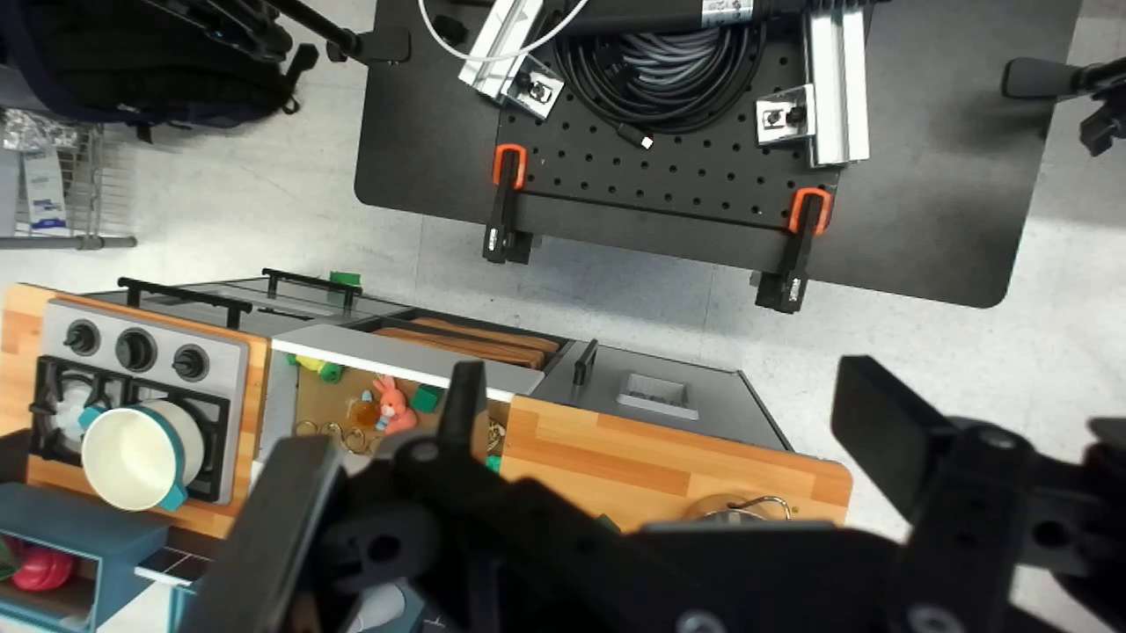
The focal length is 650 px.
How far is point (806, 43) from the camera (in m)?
0.508
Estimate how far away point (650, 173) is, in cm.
57.4
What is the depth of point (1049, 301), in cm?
115.4
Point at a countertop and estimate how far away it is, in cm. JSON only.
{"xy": [607, 444], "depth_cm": 75.5}
